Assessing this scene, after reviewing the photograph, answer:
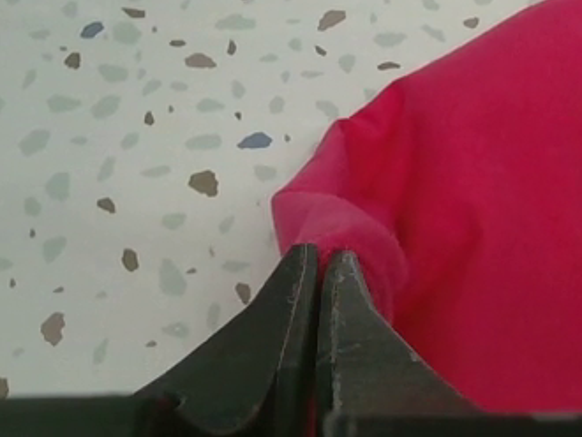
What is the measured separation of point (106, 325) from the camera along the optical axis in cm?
36.8

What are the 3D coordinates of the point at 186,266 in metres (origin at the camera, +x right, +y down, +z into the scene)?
(-0.055, 0.025, 0.377)

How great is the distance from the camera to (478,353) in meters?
0.33

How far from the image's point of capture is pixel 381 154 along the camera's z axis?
375mm

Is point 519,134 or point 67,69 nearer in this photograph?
point 519,134

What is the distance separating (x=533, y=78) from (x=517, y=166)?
58 millimetres

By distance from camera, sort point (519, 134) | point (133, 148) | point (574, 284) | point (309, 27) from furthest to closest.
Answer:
point (309, 27) > point (133, 148) > point (519, 134) > point (574, 284)

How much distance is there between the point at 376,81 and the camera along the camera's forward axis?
16.36 inches

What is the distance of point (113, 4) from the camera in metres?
0.47

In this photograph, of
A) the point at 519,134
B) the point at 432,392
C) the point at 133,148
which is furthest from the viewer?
the point at 133,148

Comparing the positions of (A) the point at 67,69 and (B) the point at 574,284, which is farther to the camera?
(A) the point at 67,69

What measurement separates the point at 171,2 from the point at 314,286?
0.39 metres

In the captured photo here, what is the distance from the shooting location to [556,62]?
38.7cm

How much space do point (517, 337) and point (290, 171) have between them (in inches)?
6.01

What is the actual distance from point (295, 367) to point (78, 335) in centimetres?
30.3

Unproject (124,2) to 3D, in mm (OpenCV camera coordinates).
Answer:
(-112, -146, 465)

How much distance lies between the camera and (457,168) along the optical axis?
365 mm

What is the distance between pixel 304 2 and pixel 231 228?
0.549 ft

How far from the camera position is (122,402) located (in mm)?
36

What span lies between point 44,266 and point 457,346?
0.22 metres

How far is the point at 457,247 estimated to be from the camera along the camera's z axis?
34.9cm

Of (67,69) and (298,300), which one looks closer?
(298,300)

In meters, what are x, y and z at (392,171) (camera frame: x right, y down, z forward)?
(0.056, -0.026, 0.373)
